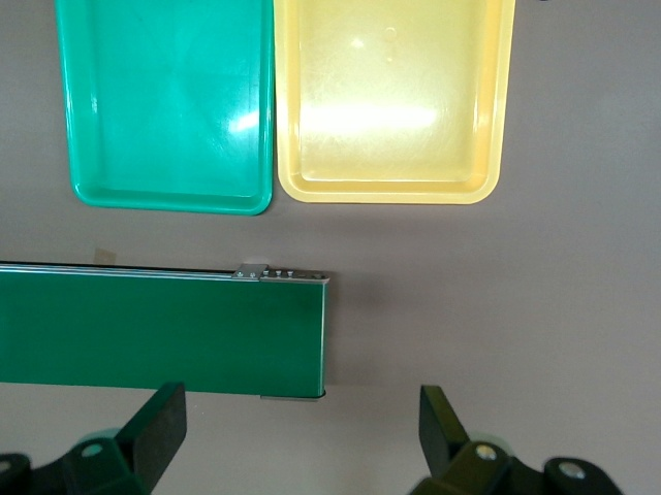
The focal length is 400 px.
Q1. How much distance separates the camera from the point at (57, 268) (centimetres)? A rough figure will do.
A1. 48cm

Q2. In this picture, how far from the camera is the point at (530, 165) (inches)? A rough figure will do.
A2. 19in

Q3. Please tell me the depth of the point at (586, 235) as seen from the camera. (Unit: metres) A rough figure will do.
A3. 0.51m

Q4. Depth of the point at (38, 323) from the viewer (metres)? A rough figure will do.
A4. 0.49m

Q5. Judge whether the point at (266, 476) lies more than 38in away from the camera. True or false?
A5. false

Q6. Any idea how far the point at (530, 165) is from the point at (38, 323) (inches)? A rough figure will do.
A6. 25in

